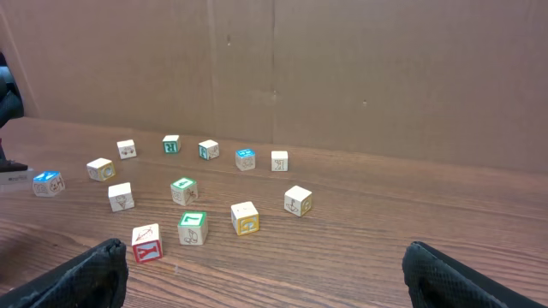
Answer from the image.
Of pixel x=271, y=228 and pixel x=151, y=84, the camera is farther from pixel x=151, y=84.
Of pixel x=373, y=245 and pixel x=307, y=93, the camera is farther from pixel x=307, y=93.
Of pixel x=89, y=239 and pixel x=187, y=135, the camera is farther from pixel x=187, y=135.
The 3D distance between pixel x=180, y=50 and pixel x=151, y=84 comes to 4.9 inches.
